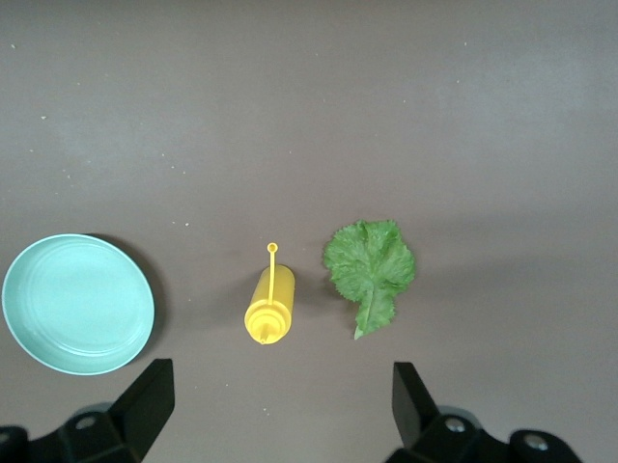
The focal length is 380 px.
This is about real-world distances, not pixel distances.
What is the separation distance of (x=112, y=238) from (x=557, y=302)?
631 millimetres

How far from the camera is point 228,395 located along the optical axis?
54.9 centimetres

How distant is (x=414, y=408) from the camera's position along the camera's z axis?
0.385 ft

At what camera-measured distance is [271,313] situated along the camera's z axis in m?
0.371

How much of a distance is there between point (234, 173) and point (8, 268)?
13.40 inches

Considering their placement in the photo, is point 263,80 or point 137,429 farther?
point 263,80

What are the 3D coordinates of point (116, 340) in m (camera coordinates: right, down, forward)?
(-0.275, 0.152, 0.522)

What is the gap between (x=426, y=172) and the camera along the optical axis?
0.496 m

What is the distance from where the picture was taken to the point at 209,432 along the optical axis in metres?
0.559

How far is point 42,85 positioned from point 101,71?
0.253ft

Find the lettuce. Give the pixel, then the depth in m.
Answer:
(372, 269), 0.506 m

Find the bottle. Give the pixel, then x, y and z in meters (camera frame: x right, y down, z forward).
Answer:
(268,312), at (-0.042, 0.078, 0.371)

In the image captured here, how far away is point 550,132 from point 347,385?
0.449m

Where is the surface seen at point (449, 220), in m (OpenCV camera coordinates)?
(0.188, -0.017, 0.508)

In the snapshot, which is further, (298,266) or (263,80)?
(298,266)

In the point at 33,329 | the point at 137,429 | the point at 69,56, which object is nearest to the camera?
the point at 137,429

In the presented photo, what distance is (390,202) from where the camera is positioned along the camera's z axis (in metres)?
0.502

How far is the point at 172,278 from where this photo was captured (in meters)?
0.515

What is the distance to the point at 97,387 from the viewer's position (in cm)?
54.2
